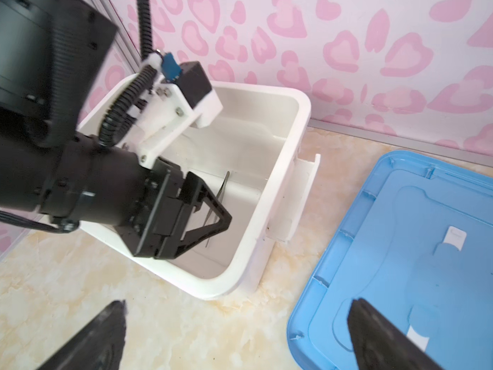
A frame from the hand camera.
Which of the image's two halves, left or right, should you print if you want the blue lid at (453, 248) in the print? Right
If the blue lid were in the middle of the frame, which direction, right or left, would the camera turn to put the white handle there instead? Left
